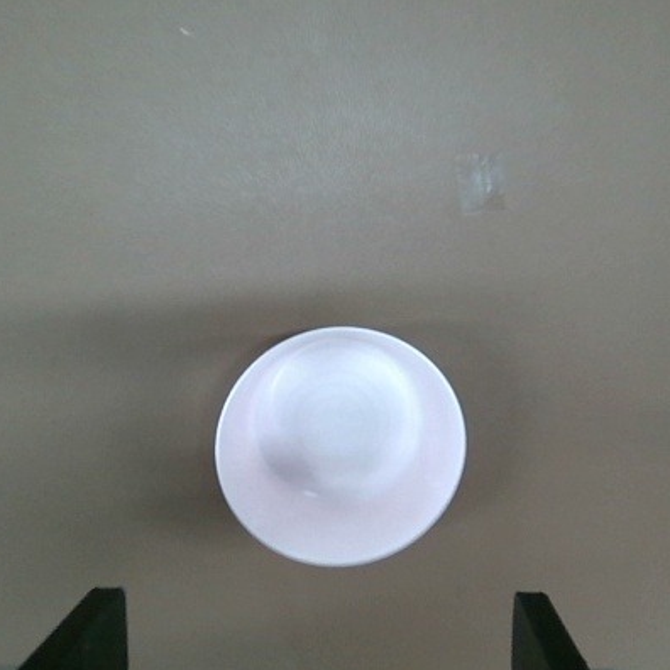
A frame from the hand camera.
Q: Any idea how wide the white bowl is? Give it in centimeters. Reply in plain English.
A: Width-wise, the white bowl comes in at 12.8 cm.
Q: In this image, is the small pale scrap at (481, 171) narrower than 4 cm? (yes/no)
A: yes
Q: distance camera the white bowl
Give it in centimeters. Reply in plain English.
A: Looking through the camera, the white bowl is about 35.5 cm away.
